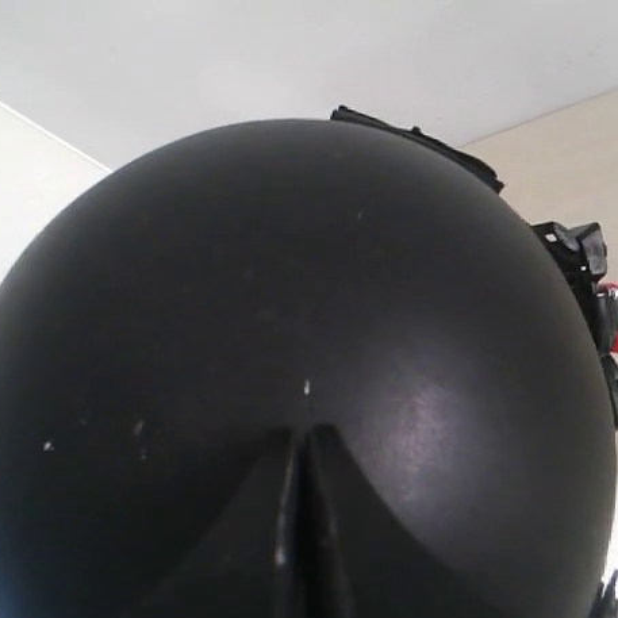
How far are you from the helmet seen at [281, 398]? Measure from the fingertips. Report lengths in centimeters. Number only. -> 1.9
